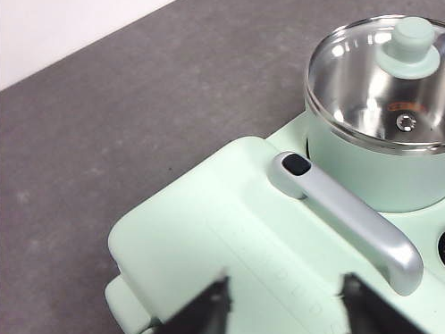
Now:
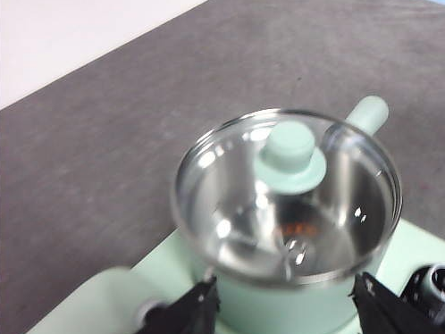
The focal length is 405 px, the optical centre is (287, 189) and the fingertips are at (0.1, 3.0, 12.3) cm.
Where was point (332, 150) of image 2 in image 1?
[444, 55]
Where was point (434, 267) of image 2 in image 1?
out of view
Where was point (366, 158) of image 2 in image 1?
out of view
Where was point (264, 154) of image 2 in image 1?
[387, 47]
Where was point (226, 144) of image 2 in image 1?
[353, 41]
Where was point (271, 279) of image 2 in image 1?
[379, 143]
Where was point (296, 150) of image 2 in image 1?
[417, 39]
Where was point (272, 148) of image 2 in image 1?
[396, 37]
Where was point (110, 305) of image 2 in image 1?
[250, 160]
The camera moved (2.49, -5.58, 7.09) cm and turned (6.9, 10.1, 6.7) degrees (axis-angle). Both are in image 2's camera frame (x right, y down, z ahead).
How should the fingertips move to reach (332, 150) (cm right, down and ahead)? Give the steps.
In image 1: (444, 55)
Lens distortion: small
With the camera's turn undone = (444, 55) rotated by (-6.9, -10.1, -6.7) degrees = (350, 100)
Disparity in y = 100 − 150 = -50 px
Pixels from centre = 100 − 189 = -89 px
Depth = (focal length × move down − pixels from centre × move ahead) ÷ disparity = (405 × (-5.58) − (-89) × 7.09) ÷ (-50) = (-2259.9 − (-631.01)) ÷ (-50) = -1628.89 ÷ (-50) = 32.6 cm
Right of the camera = (x − centre x) × depth ÷ focal length = (332 − 287) × 32.6 ÷ 405 = 3.6 cm
Down from the camera = (y − centre y) × depth ÷ focal length = (150 − 189) × 32.6 ÷ 405 = -3.1 cm
Offset = (right, down, depth) − fingertips = (3.6, -3.1, 32.6) − (0.1, 3.0, 12.3) = (3.5, -6.1, 20.3) cm
Would the fingertips close on that exact spot? no
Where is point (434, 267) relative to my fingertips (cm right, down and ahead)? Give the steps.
In image 1: out of view, so can't triangulate
Depth ≈ 32.4 cm
Right of the camera = (x − centre x) × depth ÷ focal length = (434 − 287) × 32.4 ÷ 405 = 11.8 cm
Down from the camera = (y − centre y) × depth ÷ focal length = (267 − 189) × 32.4 ÷ 405 = 6.2 cm
Offset = (right, down, depth) − fingertips = (11.8, 6.2, 32.4) − (0.1, 3.0, 12.3) = (11.7, 3.2, 20.1) cm
Would the fingertips close on that exact spot? no
